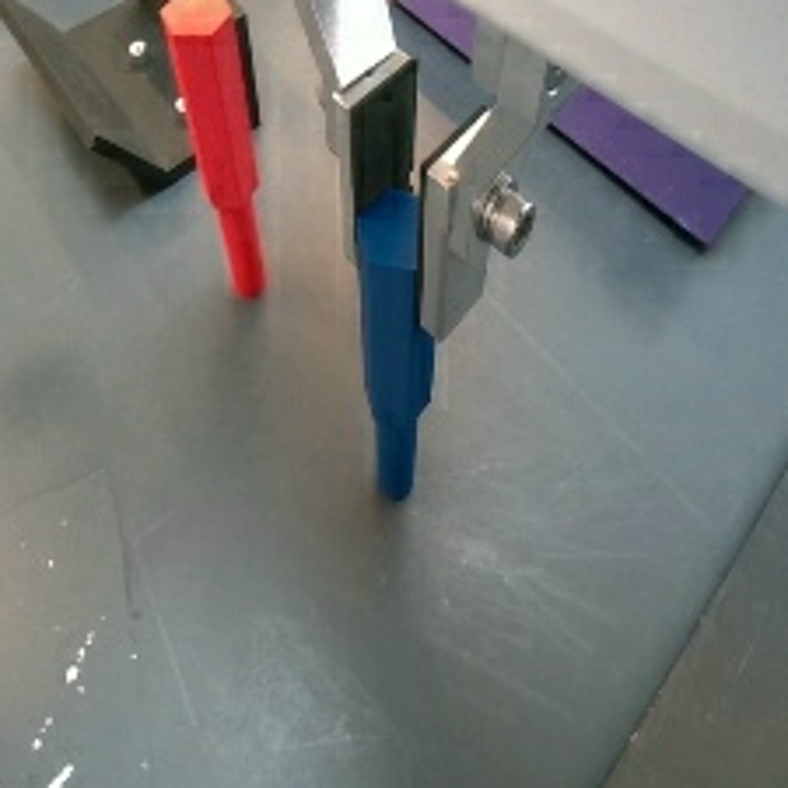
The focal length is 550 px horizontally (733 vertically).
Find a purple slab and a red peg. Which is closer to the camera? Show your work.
Purple slab: at (670, 176), depth: about 27.7 cm
Red peg: at (201, 33), depth: about 16.8 cm
Comparison: 16.8 < 27.7
Answer: red peg
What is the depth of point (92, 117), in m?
0.255
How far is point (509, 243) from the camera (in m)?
0.113
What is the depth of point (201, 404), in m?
0.231
